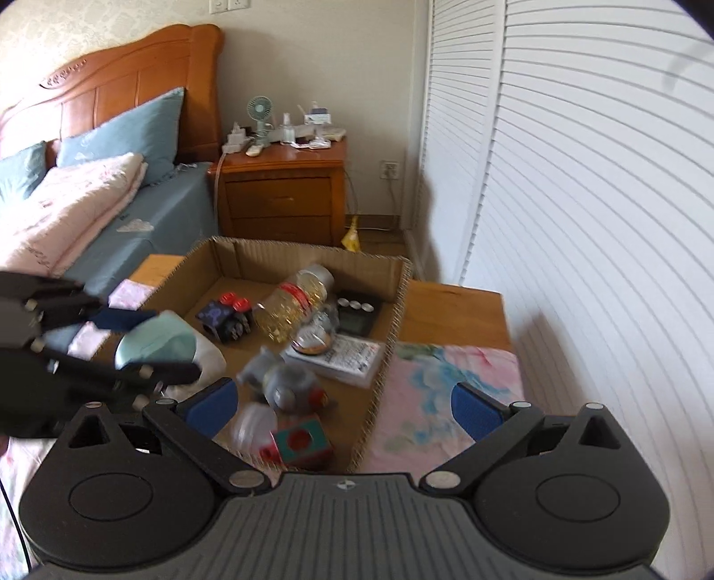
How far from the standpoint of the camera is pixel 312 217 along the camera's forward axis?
3.772 ft

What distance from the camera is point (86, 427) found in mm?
65

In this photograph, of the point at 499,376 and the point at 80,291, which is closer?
the point at 80,291

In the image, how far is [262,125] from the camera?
111.1 centimetres

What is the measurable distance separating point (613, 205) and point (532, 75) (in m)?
0.272

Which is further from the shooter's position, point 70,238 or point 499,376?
point 70,238

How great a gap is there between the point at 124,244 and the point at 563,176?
92.9cm

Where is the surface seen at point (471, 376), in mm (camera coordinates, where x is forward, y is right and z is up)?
(309, 127, -71)

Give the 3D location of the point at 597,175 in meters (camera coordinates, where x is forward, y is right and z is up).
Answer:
(0.278, 0.292, 0.151)

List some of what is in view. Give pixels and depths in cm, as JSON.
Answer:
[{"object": "pink floral cloth", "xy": [442, 393], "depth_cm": 29.7}, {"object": "bed", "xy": [89, 210], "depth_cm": 71.9}, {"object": "wooden table", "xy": [451, 308], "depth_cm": 38.9}, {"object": "wooden nightstand", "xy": [286, 196], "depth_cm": 109.1}]

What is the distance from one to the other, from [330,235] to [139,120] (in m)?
0.875

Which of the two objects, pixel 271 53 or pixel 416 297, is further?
pixel 271 53

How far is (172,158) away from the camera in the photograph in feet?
3.322

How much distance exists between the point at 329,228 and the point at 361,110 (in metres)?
0.559

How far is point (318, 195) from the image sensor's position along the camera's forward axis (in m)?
1.093

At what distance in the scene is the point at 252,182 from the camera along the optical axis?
1045 mm

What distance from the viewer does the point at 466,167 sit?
0.791 meters

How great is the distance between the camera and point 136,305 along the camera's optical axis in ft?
1.314
